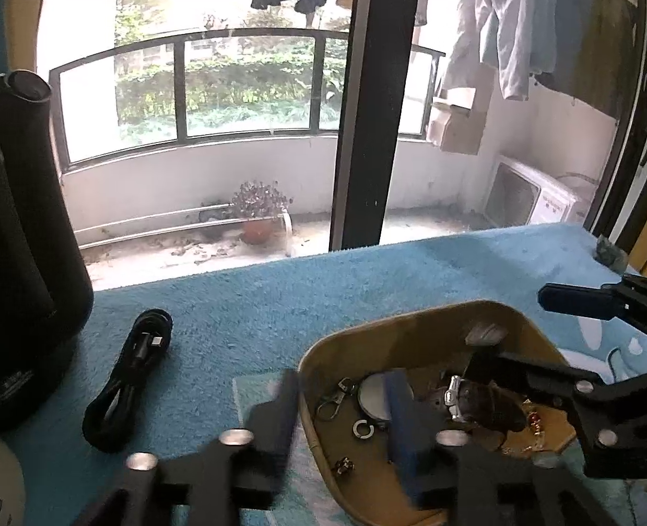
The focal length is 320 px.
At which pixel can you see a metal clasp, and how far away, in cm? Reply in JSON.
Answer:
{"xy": [334, 403], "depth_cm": 18.0}

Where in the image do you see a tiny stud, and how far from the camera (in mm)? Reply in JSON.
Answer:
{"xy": [342, 466], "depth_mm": 143}

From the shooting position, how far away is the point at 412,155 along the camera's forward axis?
72.59 inches

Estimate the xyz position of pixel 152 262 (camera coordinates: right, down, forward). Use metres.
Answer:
(-0.861, -0.019, 1.461)

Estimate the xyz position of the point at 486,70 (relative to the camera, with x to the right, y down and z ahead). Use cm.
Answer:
(71.2, -89.8, 113.1)

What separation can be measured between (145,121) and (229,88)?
46.8 cm

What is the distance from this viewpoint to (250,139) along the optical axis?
154.0 cm

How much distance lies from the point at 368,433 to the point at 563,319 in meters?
0.237

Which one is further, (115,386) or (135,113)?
(135,113)

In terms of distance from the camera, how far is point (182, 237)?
1.636 metres

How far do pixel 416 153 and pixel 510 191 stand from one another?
26.63 inches

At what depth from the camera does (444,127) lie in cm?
172.0

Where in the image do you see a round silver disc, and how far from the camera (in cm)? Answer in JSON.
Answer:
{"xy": [374, 400], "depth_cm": 17.8}

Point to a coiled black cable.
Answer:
(131,374)

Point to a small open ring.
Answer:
(363, 429)

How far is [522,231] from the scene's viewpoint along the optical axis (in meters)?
0.393

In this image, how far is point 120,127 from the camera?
134.5 cm

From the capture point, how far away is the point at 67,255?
137 mm

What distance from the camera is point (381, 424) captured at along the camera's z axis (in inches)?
6.58

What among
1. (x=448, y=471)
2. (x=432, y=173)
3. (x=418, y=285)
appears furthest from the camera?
(x=432, y=173)

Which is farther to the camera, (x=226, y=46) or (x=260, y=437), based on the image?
(x=226, y=46)

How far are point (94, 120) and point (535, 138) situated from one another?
9.022 feet
